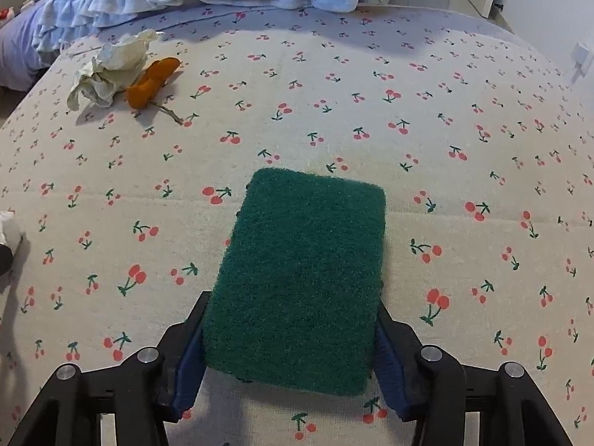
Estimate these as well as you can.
Would you mind estimating how wide the green-topped sponge is? Answer in centimetres. Number only.
5.8
I want to know how far the green-topped sponge is from the camera. Answer in centimetres. Number only.
9.9
